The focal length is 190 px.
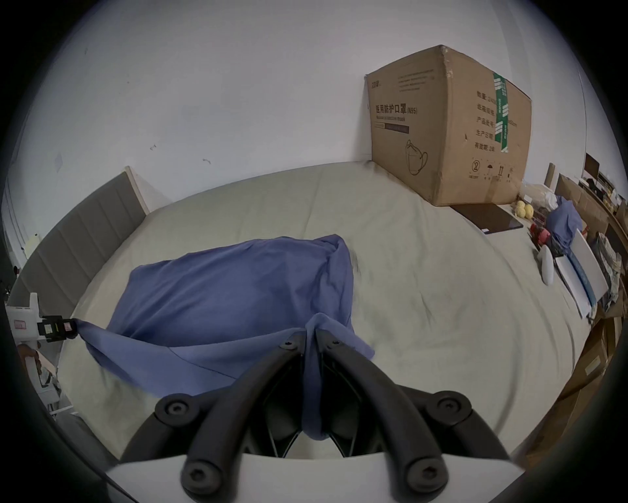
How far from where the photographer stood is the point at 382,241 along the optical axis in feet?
1.26

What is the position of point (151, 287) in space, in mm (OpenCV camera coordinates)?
(-411, 88, 346)

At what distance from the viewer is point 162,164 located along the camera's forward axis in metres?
0.79

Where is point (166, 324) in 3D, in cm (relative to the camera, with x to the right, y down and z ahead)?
(-27.2, 13.4, 25.6)

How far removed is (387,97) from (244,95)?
0.67m

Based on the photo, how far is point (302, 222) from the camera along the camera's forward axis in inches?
18.78

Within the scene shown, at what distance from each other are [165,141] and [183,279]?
3.152ft

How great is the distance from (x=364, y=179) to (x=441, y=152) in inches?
13.01

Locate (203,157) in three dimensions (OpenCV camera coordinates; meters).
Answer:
(-0.610, -0.525, 0.828)

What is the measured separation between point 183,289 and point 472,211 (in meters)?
0.81

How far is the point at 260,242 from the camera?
381 mm

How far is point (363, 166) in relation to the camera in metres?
0.83

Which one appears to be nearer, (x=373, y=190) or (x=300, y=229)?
(x=300, y=229)

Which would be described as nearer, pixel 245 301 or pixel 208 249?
pixel 245 301

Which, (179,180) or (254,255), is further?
(179,180)

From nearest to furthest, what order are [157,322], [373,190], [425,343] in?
1. [425,343]
2. [157,322]
3. [373,190]

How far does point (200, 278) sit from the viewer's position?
337 mm

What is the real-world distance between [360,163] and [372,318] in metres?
0.86

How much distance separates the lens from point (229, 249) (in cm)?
38.5

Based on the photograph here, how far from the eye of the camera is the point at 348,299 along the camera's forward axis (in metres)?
0.28

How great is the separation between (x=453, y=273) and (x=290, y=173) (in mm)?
807

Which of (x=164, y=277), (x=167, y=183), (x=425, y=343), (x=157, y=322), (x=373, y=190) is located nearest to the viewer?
(x=425, y=343)

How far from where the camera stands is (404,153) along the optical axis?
1.933 ft
